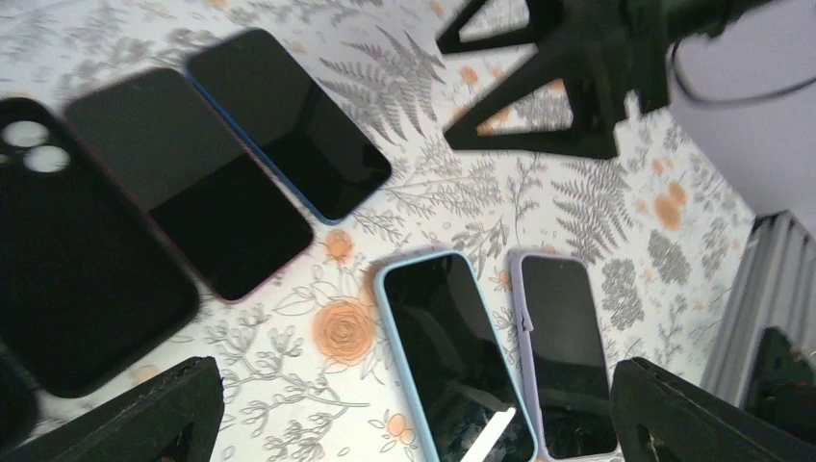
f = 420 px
### To retreat from the dark phone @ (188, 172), should a gripper at the image's centre head right or left in the picture?
A) left
B) right
B

### Compared with the spot now at the image centre, does the black phone case @ (100, 294) slip out of the picture earlier or later when the camera turns right?
A) later
B) earlier
B

### Which half of the frame is the better place to drop a tool that must not touch the dark phone, right or left?
A) left
B) right
B

